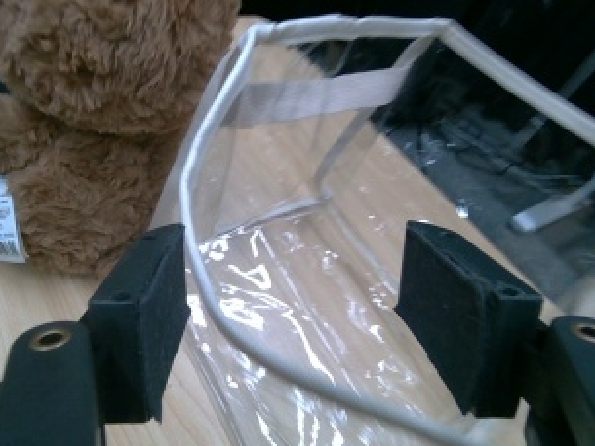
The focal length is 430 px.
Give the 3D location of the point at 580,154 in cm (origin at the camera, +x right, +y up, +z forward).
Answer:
(115.7, 28.1, 184.0)

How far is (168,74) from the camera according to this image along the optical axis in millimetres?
226

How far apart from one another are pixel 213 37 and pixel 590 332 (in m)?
0.222

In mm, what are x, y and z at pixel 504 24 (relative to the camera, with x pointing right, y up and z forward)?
(771, 748, 1655)

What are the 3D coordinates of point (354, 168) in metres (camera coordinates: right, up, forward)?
(0.060, 0.059, 0.469)

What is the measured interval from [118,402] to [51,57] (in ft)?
0.660

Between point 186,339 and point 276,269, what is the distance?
0.321ft

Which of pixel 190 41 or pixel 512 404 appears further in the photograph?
pixel 190 41

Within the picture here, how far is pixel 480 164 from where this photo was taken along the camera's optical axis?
70.68 inches

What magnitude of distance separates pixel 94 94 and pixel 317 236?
23.5 cm

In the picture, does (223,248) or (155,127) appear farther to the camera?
(223,248)

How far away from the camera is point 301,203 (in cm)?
41.6

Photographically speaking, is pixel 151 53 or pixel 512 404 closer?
pixel 512 404

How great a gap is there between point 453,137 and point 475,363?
1938 millimetres

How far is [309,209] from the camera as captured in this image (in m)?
0.416

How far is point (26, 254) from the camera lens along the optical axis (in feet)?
0.858

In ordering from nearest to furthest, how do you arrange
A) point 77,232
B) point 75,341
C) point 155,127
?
point 75,341 → point 155,127 → point 77,232

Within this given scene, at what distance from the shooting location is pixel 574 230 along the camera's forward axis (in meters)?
1.725

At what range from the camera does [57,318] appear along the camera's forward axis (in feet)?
0.902

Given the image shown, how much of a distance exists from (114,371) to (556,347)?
0.225 feet

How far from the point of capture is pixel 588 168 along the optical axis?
1836mm

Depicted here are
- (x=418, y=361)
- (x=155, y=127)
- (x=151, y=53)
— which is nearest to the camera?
(x=151, y=53)

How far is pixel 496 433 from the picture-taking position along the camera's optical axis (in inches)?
11.45
